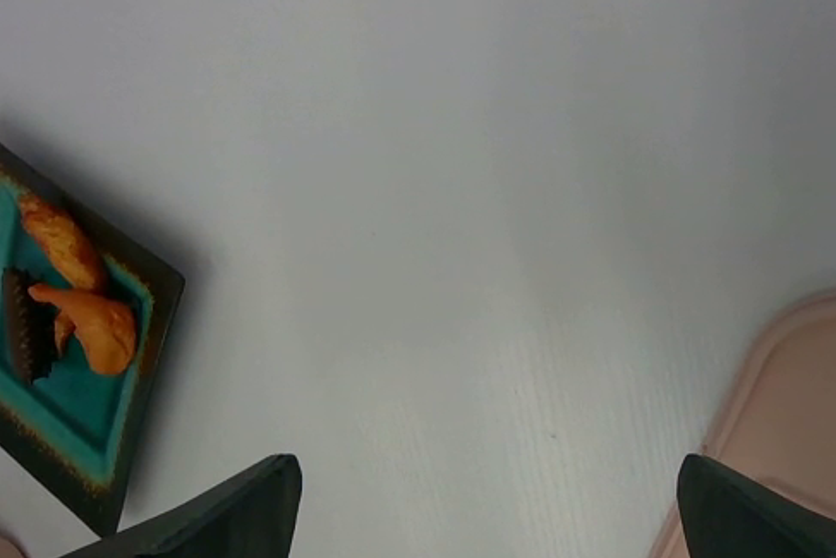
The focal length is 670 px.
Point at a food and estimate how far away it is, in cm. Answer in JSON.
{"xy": [28, 321], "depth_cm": 42.2}
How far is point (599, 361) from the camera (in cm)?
30.5
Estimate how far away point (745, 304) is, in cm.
27.5
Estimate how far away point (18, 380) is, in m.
0.473
